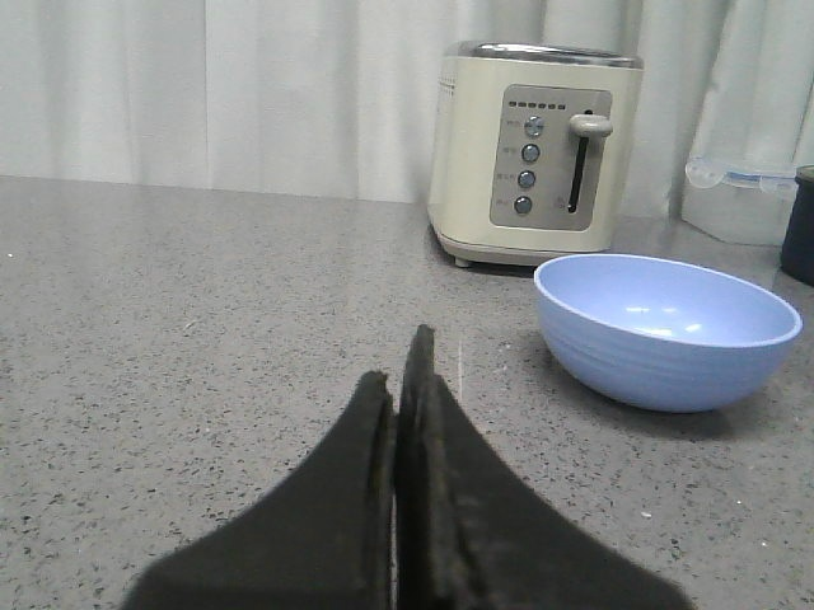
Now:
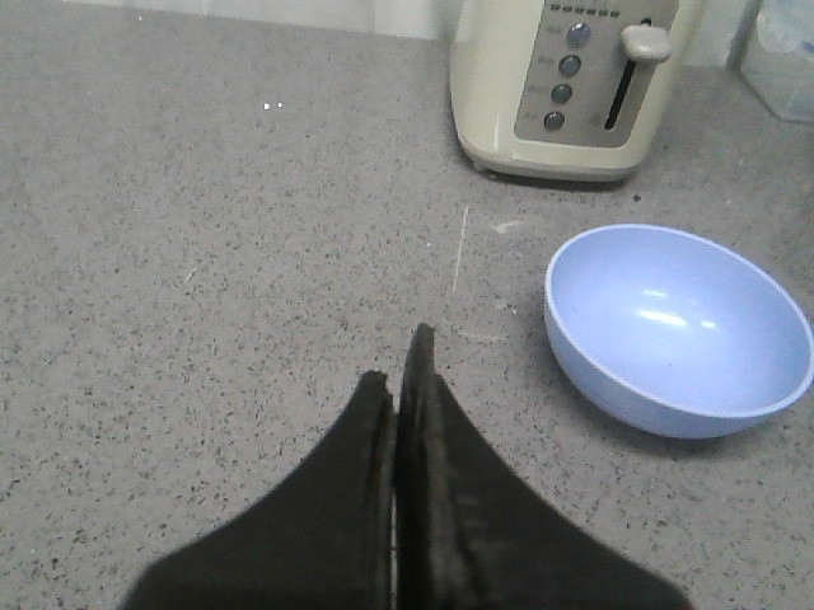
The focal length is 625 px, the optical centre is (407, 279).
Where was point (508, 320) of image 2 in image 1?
[503, 352]
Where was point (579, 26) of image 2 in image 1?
[533, 118]
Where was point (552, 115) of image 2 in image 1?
[521, 199]
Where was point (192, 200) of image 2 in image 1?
[193, 282]
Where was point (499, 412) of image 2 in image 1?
[505, 409]
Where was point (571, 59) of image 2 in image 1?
[531, 147]
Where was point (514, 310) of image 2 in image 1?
[508, 346]
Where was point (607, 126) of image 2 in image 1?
[570, 209]
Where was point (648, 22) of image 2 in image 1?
[590, 112]
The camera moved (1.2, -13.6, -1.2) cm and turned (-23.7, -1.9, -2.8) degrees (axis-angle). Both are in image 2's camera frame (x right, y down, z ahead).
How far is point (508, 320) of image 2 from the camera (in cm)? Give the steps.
Match in image 1: (503, 352)
Lens distortion: small
Corrected for the turn = (503, 352) rotated by (23.7, 1.9, 2.8) degrees = (531, 93)
Shift in y = 93 - 320 = -227 px
Pixels from centre = 93 - 279 = -186 px
Depth = (focal length × move down - pixels from centre × move ahead) / shift = (625 × (-13.6) - (-186) × (-1.2)) / (-227) = (-8500 - 223.2) / (-227) = -8723.2 / (-227) = 38.4 cm
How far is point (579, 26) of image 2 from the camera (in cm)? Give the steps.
Match in image 1: (533, 118)
Lens distortion: small
Corrected for the turn = (533, 118) rotated by (23.7, 1.9, 2.8) degrees = (604, -205)
Shift in y = -205 - 26 = -231 px
Pixels from centre = -205 - 279 = -484 px
Depth = (focal length × move down - pixels from centre × move ahead) / shift = (625 × (-13.6) - (-484) × (-1.2)) / (-231) = (-8500 - 580.8) / (-231) = -9080.8 / (-231) = 39.3 cm
